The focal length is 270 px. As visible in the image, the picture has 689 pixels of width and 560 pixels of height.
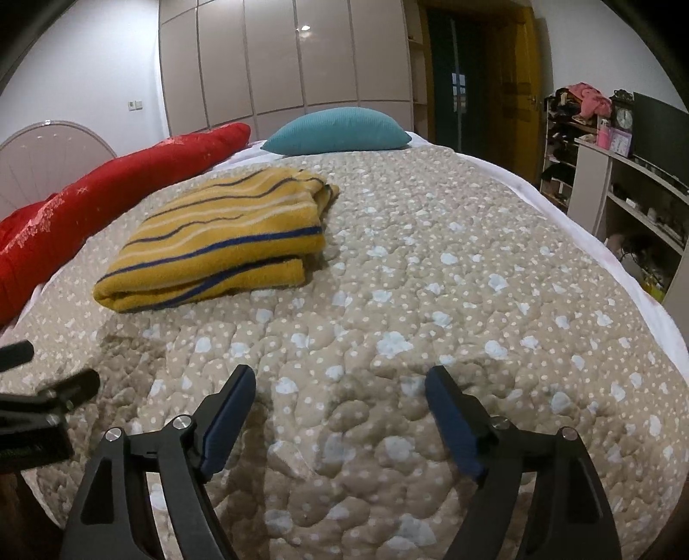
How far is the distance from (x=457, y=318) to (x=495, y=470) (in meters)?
0.102

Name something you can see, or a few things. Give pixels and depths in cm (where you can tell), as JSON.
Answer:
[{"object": "folded yellow garment", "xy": [220, 241], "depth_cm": 17.3}, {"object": "quilt", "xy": [452, 280], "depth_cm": 17.0}, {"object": "teal pillow", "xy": [340, 132], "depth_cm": 65.1}, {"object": "long red cushion", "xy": [108, 190]}]

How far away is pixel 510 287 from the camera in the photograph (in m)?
0.157

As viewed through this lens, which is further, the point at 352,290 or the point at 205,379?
the point at 352,290

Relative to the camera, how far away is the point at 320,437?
98 millimetres

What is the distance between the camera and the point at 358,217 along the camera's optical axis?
266mm

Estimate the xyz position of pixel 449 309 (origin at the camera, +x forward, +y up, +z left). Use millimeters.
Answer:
(149, -10, -66)

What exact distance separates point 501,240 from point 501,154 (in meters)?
3.119

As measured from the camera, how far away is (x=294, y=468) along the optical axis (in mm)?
88

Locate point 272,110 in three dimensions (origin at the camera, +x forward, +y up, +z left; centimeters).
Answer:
(174.3, 151.2, 57.0)

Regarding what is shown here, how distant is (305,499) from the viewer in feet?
0.252

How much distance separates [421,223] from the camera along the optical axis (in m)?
0.245

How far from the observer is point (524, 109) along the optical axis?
1.644 metres

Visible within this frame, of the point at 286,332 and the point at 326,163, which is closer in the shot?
the point at 286,332

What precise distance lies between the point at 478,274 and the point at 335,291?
10.5cm

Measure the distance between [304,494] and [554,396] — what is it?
125mm

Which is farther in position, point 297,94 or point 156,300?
point 297,94

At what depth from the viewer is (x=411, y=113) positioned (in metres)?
1.774
